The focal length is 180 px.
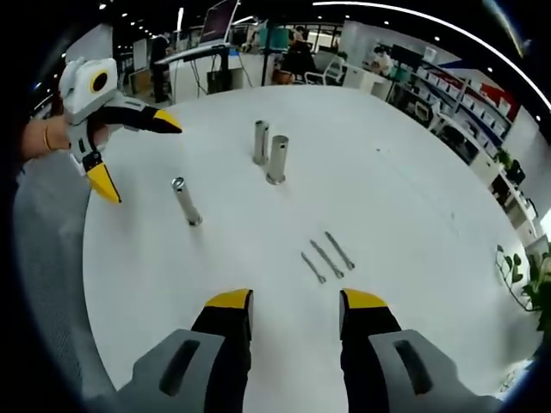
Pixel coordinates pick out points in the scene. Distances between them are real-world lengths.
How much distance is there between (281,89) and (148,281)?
648 millimetres

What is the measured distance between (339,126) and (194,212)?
0.366 metres

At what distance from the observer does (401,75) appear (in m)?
2.365

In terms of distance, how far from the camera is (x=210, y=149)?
0.892ft

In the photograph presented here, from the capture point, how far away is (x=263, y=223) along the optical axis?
0.198 meters

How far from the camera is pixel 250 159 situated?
0.863 ft

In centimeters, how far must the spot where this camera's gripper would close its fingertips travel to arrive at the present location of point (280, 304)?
3.3

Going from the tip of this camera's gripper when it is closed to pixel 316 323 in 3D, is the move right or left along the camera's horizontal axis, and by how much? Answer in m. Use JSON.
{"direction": "right", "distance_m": 0.022}

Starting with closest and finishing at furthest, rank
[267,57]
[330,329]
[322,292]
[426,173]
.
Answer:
[330,329], [322,292], [426,173], [267,57]

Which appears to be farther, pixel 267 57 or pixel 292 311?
pixel 267 57

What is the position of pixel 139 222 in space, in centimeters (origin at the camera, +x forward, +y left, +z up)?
(17.3, 18.4, -1.5)

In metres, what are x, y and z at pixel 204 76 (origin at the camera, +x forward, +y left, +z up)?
(1.394, 0.874, 1.419)

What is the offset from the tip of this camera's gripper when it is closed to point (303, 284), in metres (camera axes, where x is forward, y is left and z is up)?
(0.036, -0.011, -0.008)

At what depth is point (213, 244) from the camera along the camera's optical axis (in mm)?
174

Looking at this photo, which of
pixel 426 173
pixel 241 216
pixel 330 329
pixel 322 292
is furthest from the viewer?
pixel 426 173

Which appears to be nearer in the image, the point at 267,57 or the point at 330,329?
the point at 330,329

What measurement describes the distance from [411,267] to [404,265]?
14mm

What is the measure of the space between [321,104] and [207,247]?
19.66 inches

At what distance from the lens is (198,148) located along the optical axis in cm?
27.1

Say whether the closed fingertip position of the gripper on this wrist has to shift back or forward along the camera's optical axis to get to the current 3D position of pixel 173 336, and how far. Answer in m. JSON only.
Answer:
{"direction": "back", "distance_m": 0.075}

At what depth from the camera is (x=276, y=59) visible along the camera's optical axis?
5.356 feet

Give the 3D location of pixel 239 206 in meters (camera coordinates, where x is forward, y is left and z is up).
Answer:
(0.208, 0.055, 0.004)

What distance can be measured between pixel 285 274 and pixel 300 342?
0.066 m

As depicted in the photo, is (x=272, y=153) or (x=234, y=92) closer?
(x=272, y=153)

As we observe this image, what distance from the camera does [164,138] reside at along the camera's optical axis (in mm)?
285

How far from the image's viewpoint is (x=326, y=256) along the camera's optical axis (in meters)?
0.182

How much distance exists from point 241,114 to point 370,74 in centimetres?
341.9
